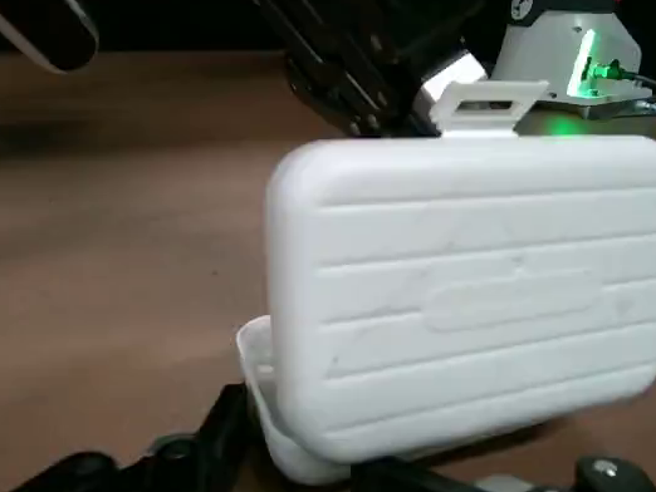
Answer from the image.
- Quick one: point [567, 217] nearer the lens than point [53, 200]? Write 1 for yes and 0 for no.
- 1
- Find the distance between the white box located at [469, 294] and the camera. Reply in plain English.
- It's roughly 10.3 cm from the lens.
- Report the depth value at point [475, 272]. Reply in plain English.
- 10.3 cm from the camera.
